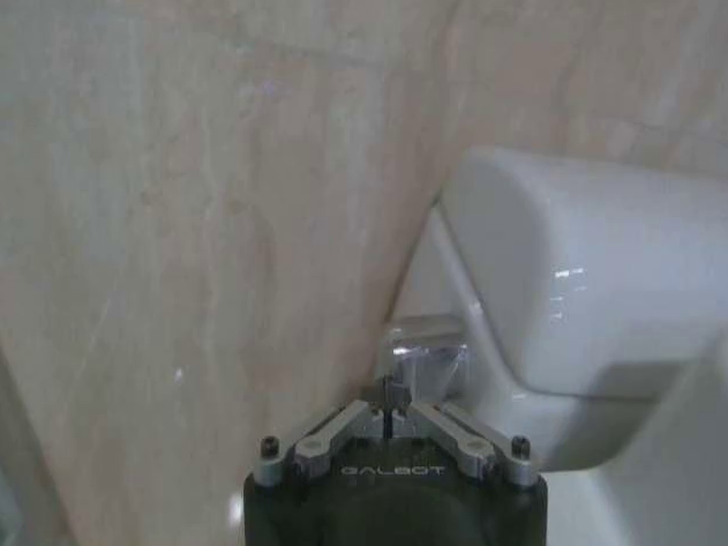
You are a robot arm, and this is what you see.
A string stretched from the silver flush lever at pixel (421, 343) to point (486, 391) would measure 4 cm.
A string stretched from point (547, 118) to point (655, 60) would measure 10 cm.
A string stretched from point (414, 366) to point (650, 475) would measure 12 cm.
A string stretched from point (139, 517) to point (509, 118) would measure 59 cm.
